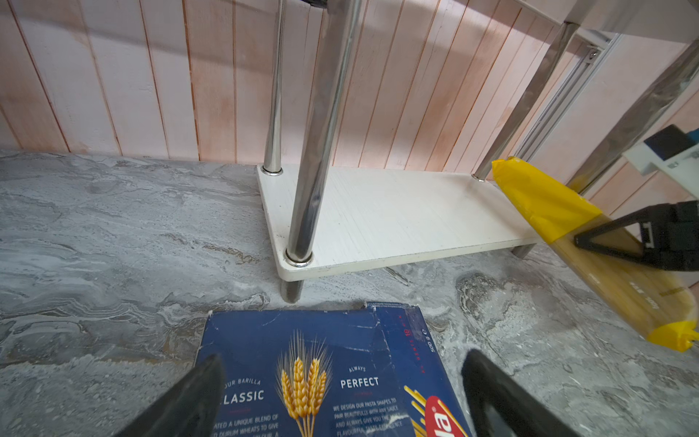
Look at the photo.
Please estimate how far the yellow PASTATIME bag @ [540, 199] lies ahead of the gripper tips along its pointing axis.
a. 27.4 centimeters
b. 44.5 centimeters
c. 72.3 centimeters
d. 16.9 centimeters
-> a.
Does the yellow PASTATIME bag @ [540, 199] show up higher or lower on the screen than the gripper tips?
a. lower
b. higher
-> b.
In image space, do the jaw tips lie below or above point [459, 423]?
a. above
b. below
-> a.
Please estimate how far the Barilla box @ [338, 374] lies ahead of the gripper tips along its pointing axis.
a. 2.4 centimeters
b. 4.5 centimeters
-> b.
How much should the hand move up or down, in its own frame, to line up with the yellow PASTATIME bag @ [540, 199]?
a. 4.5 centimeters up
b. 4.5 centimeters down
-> b.
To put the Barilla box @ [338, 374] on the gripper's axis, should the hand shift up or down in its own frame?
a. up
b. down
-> b.
